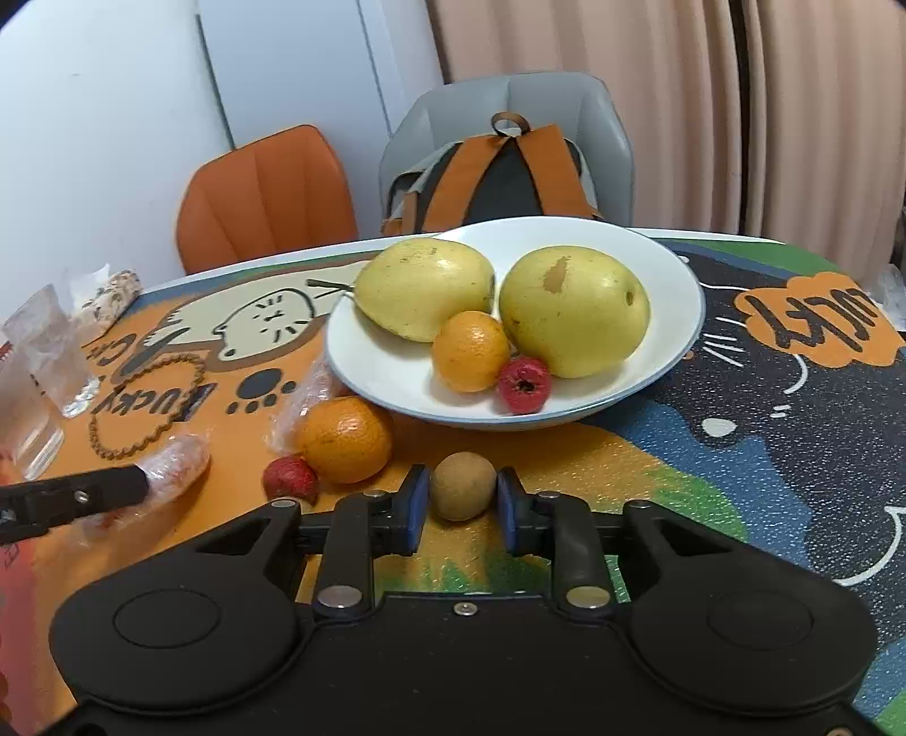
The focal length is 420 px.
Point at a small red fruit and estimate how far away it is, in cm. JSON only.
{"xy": [524, 385], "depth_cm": 18.4}
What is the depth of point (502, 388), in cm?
18.5
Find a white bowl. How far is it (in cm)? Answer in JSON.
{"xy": [674, 283], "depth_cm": 20.8}
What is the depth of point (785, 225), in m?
1.12
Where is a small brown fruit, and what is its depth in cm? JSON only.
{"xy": [462, 493], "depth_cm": 14.1}
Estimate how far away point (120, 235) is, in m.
0.68
